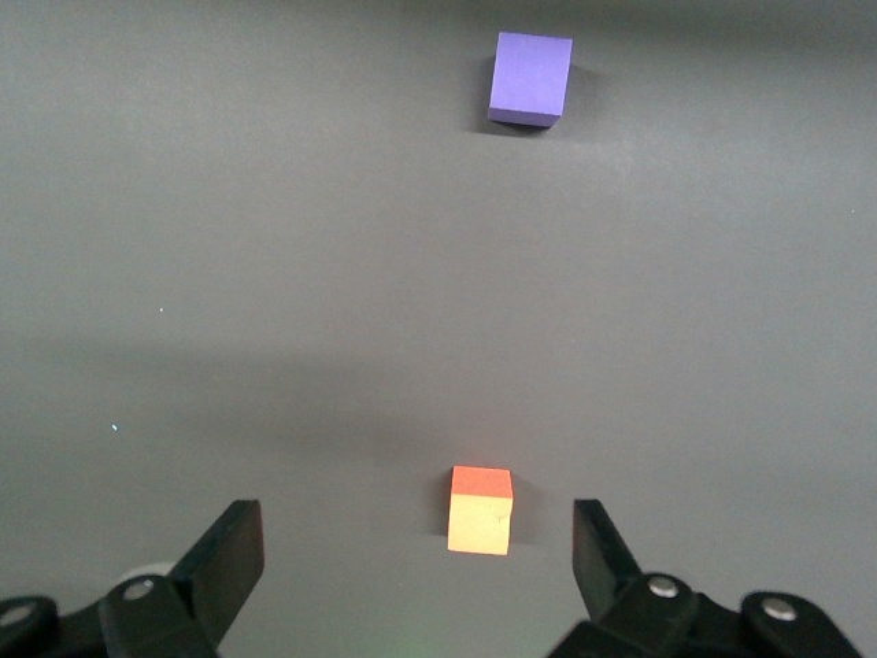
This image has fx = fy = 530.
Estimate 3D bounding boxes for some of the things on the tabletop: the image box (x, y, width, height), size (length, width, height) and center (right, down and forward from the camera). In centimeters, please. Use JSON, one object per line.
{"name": "orange and yellow block", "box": [448, 466, 64, 89], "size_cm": [6.8, 5.9, 6.2], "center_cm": [4.3, 18.2, 54.7]}

